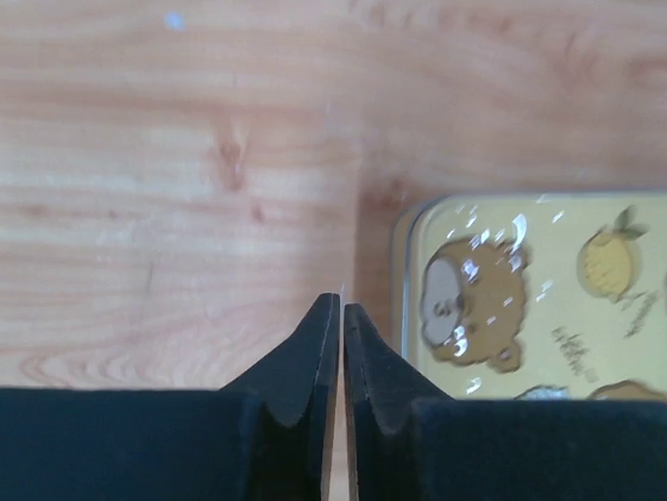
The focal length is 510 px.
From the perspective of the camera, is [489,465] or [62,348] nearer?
[489,465]

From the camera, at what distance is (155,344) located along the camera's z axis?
0.275m

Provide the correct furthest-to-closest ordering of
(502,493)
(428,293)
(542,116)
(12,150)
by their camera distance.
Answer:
(542,116), (12,150), (428,293), (502,493)

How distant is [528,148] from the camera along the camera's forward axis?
29.0 cm

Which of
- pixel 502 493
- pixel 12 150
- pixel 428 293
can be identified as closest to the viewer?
pixel 502 493

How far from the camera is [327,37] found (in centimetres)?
27.9

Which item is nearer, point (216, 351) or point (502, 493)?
point (502, 493)

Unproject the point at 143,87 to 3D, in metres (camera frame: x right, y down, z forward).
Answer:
(-0.101, -0.086, 0.272)

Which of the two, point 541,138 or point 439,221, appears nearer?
point 439,221

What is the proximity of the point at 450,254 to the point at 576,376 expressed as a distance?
0.083 m

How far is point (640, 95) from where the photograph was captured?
0.295 m

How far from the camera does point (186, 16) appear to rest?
27.2cm

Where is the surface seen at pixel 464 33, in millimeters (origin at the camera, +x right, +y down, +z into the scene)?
(74, -122, 285)

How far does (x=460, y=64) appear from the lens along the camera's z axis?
28.6 centimetres

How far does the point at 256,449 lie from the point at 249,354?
0.826 ft

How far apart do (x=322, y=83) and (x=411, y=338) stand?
14.5cm

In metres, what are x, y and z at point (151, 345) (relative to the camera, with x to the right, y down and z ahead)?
(-0.097, 0.051, 0.275)

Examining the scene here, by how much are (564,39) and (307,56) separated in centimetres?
14.8

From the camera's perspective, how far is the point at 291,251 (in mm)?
280

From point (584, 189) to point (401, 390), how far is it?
257 mm

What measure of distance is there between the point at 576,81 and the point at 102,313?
29.4 centimetres

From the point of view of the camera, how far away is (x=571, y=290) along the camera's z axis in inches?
9.12

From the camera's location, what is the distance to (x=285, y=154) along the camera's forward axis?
0.279 meters
